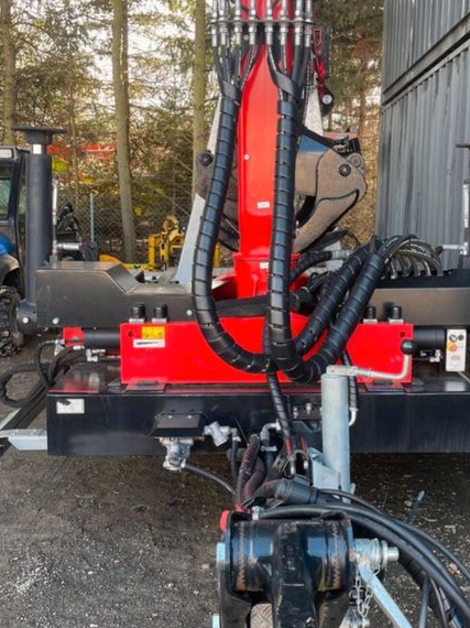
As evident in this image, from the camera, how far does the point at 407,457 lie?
14.6 ft

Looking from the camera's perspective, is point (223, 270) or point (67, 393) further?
point (223, 270)

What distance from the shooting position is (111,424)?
328cm

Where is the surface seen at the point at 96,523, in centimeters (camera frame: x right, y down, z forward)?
(-69, 106, 375)

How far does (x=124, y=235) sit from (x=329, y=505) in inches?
522

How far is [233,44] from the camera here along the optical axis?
327 centimetres

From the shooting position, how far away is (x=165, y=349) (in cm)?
341

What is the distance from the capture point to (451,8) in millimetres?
7395

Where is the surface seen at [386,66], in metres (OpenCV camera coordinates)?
(2.42, -3.94, 11.28)

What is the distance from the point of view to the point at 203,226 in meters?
3.01

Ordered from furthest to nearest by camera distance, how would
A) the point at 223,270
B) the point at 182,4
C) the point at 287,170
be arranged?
the point at 182,4
the point at 223,270
the point at 287,170

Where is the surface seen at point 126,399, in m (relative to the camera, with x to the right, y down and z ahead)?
(-0.48, 0.37, 3.25)

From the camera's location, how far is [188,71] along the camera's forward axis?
14.6 m

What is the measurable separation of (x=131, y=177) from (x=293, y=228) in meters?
12.7

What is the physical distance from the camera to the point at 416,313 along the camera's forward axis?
11.1ft

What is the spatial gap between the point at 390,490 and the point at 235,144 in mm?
2109

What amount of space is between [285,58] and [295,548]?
92.5 inches

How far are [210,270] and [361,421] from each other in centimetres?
95

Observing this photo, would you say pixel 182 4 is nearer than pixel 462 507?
No

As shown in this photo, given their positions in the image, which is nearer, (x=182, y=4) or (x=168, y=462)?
(x=168, y=462)

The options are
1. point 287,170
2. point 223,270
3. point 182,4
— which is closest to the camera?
point 287,170

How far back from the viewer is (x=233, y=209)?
12.6 feet

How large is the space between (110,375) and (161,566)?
922 mm
